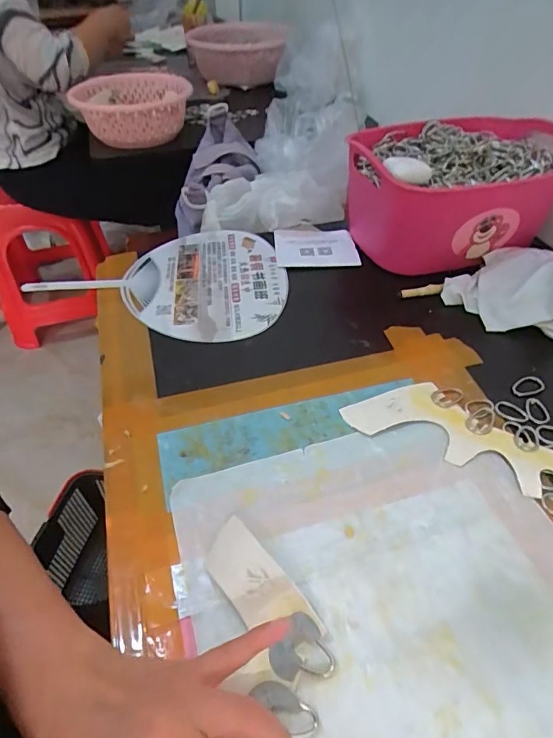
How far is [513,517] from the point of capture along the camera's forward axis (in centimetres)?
34.8

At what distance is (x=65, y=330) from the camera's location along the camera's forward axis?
1.667 metres

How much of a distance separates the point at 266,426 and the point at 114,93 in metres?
0.870

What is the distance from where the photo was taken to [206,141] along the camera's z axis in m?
0.830

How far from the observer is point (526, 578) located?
0.316 metres

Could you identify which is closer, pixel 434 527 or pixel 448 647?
pixel 448 647

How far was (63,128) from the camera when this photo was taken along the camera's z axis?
3.946ft

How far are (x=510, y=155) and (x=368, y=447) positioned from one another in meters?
0.430

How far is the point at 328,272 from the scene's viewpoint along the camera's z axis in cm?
58.8

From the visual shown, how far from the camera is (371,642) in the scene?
0.946ft

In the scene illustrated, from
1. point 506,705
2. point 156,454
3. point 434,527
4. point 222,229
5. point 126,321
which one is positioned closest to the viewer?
point 506,705

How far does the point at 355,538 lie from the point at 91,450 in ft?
3.835

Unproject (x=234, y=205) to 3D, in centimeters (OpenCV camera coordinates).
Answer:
(-6.0, -23.4, 65.3)

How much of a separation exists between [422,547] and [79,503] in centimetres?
91.4

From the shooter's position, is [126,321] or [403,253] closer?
[126,321]

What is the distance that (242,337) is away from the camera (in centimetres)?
50.2

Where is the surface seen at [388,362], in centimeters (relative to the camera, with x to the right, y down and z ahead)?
(11.5, -0.6, 46.7)

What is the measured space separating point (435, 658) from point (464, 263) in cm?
45.0

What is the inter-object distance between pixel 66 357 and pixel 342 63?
3.853 feet

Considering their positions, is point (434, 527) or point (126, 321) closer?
point (434, 527)

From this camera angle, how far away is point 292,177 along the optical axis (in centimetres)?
63.2

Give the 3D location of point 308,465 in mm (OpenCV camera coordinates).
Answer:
(27, 81, 383)

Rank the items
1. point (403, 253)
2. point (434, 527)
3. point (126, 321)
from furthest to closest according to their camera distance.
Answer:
point (403, 253) > point (126, 321) > point (434, 527)
